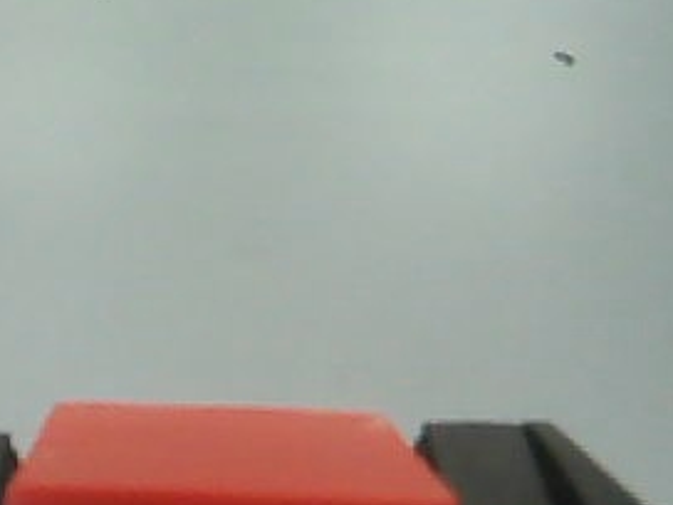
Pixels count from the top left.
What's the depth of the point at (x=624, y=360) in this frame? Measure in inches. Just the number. 55.4
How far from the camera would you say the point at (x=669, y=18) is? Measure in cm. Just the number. 195.3
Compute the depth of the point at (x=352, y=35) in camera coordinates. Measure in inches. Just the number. 67.7
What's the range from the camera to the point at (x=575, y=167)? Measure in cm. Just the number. 156.3
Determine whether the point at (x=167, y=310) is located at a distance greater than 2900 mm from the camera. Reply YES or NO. NO
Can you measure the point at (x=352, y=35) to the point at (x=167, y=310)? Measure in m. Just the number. 0.561
